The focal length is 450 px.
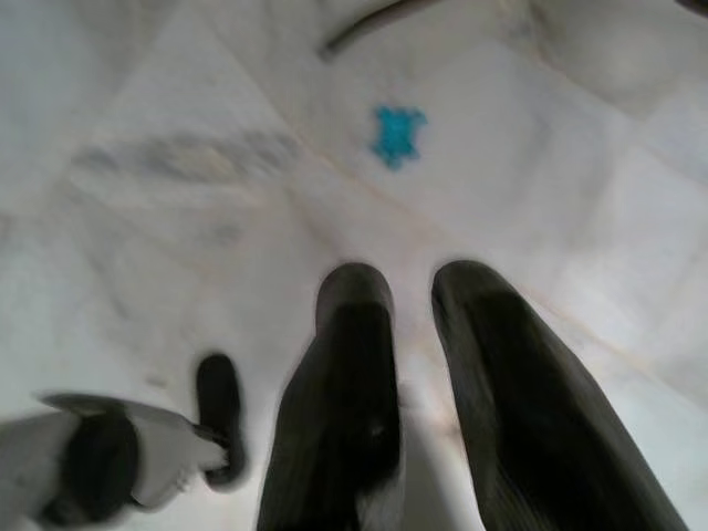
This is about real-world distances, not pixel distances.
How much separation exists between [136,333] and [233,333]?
155 millimetres

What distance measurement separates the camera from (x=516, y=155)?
0.636 meters

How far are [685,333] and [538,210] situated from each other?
0.842 ft

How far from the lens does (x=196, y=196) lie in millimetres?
684

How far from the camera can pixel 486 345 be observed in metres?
0.067

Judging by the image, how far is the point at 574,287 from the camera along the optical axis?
24.37 inches

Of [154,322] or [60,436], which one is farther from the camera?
[154,322]

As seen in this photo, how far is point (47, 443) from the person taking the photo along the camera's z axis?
29.6 cm

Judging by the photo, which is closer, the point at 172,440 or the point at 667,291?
the point at 172,440

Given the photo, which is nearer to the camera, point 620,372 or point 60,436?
point 60,436

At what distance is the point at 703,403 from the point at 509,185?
391 millimetres

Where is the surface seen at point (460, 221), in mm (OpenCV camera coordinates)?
(153, -56, 638)

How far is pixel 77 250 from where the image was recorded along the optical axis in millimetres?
701

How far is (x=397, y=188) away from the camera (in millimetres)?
650

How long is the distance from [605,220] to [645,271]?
0.088 meters

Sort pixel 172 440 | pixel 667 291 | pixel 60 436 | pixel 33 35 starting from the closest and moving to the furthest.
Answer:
1. pixel 60 436
2. pixel 172 440
3. pixel 667 291
4. pixel 33 35

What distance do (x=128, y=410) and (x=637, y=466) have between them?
1.310 feet

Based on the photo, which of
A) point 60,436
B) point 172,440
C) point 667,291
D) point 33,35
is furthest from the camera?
point 33,35

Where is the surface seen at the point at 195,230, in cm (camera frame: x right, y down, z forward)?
(-24.3, -4.6, 68.0)

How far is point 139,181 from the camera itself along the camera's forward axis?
0.699 m

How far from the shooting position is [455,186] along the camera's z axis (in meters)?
0.641

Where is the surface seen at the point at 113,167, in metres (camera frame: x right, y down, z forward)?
(-0.386, -0.150, 0.711)

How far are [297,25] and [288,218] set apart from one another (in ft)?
0.987
